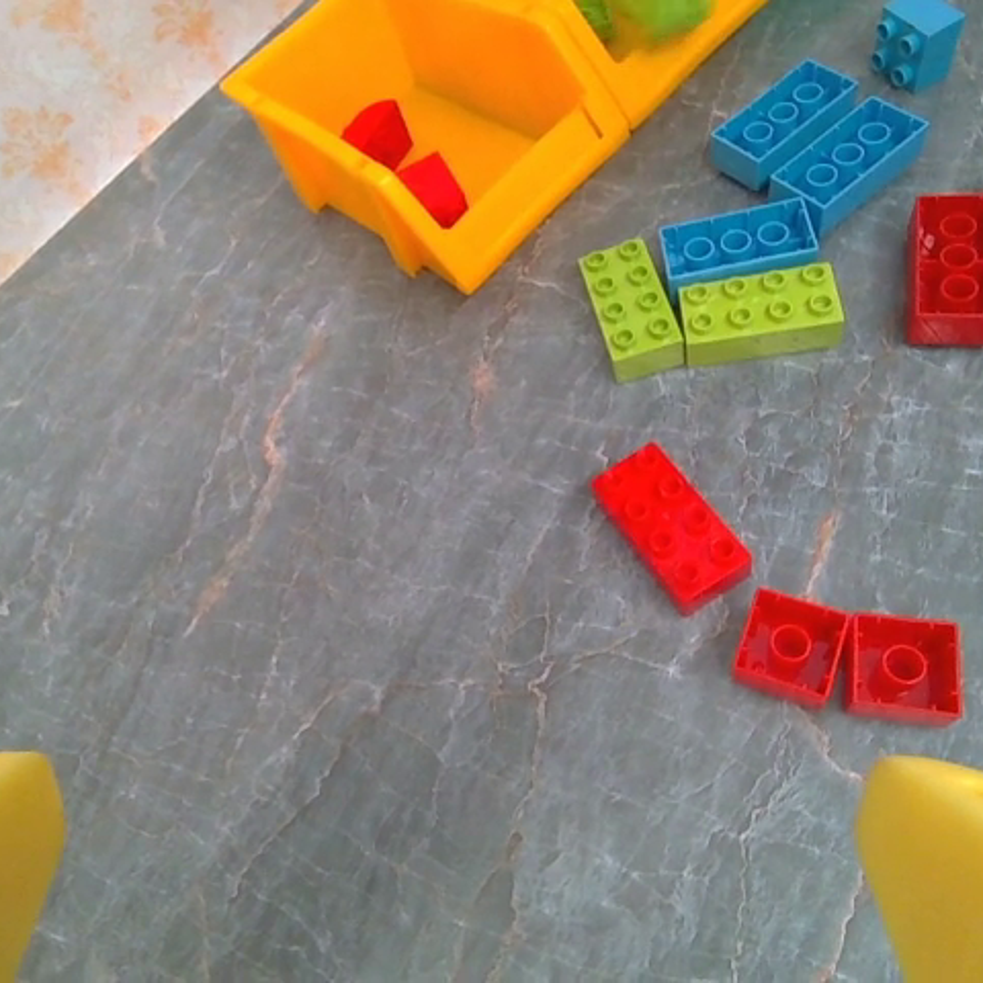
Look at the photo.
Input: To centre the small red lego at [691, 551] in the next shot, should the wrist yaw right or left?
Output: Right
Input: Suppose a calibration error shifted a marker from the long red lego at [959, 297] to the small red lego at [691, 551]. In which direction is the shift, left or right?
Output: Left
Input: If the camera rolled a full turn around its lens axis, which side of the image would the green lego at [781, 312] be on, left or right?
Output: Right
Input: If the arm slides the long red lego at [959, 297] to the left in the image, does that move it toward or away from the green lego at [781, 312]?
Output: Toward
